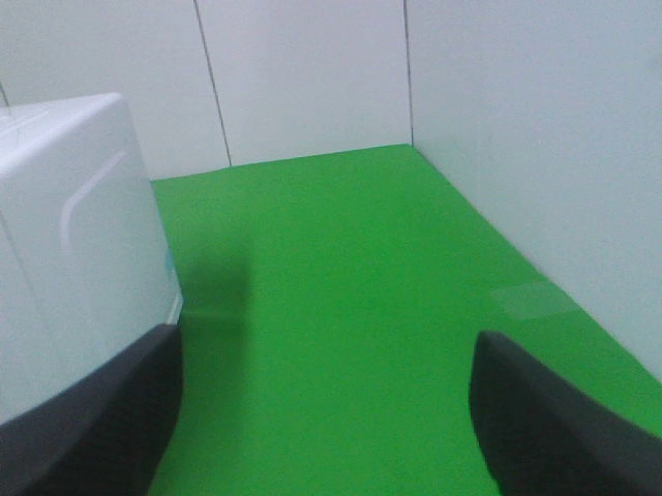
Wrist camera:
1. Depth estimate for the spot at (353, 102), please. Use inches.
Close to 34.7 inches.
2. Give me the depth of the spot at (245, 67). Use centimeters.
I'd estimate 83.1 centimeters.
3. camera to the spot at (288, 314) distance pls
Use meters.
Looks like 0.550 meters.
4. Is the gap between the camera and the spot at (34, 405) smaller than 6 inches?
no
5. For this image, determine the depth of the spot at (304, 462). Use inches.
14.9 inches from the camera.
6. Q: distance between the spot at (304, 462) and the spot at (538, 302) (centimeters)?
Close to 29.0 centimeters.
